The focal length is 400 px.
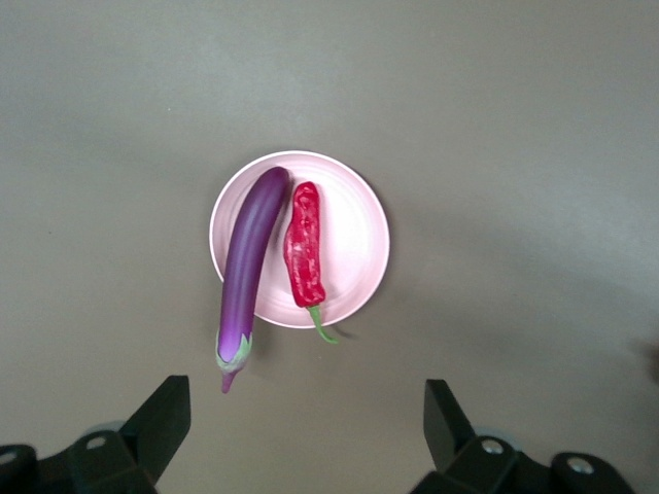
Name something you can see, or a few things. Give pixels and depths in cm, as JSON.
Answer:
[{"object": "plate", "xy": [356, 248], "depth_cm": 44.7}]

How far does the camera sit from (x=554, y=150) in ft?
1.341

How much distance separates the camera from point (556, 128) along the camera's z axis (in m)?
0.403

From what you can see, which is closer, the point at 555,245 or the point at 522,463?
the point at 522,463

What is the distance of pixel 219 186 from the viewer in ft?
1.497

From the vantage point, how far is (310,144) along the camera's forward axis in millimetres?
434

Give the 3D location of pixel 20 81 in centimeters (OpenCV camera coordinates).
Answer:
(-35.5, -19.3, 45.0)

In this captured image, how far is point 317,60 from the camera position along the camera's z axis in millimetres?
412

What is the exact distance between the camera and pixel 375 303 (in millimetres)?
469

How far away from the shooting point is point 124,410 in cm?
54.1

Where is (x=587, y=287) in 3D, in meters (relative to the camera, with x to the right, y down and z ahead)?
(0.282, 0.040, 0.438)

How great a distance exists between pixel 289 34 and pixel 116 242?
1.034 feet

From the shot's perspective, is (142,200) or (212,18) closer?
(212,18)

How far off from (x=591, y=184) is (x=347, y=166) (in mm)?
256

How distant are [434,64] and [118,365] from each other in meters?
0.531

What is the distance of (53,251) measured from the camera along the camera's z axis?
1.629 ft

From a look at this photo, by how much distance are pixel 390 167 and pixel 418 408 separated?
11.65 inches

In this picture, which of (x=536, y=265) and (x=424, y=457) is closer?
(x=536, y=265)
